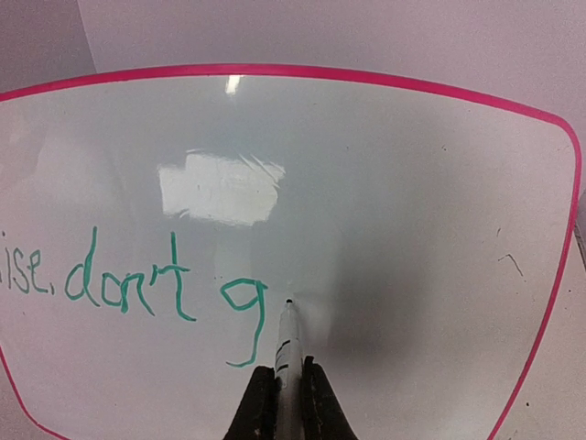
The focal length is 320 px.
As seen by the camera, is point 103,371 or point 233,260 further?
point 103,371

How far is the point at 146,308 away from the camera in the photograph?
15.7 centimetres

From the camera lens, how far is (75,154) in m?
0.142

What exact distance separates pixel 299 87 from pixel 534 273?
15.9 cm

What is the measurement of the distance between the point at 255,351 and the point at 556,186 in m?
0.187

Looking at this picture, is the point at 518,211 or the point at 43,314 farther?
the point at 43,314

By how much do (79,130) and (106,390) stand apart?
0.170m

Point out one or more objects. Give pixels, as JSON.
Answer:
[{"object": "white marker", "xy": [287, 344]}]

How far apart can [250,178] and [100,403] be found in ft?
0.650

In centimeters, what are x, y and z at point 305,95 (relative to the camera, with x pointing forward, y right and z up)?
(13.0, 0.9, 5.5)

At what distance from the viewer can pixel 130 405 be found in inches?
6.87

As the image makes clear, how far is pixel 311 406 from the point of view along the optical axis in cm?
7.1

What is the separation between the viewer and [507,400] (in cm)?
15.5

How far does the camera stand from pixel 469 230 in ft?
0.447

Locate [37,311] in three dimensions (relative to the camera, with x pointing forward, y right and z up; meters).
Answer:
(0.166, -0.172, -0.062)

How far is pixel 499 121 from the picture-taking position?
124 mm

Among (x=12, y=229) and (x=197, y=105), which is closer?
(x=197, y=105)

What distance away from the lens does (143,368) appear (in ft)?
0.544
